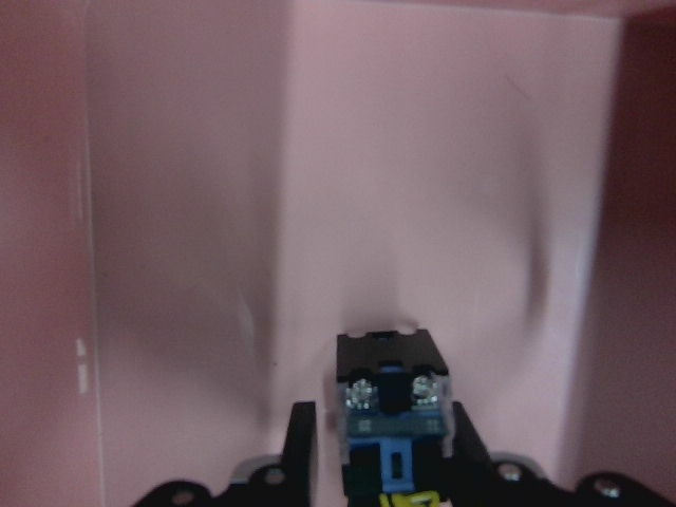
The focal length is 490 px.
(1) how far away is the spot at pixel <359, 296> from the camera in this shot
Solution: It's about 6 inches away.
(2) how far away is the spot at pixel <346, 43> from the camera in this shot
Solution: It's about 6 inches away.
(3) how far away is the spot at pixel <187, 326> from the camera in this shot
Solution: It's about 6 inches away.
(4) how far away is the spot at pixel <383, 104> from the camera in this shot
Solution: It's about 6 inches away.
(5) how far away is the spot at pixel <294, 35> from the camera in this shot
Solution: It's about 6 inches away.
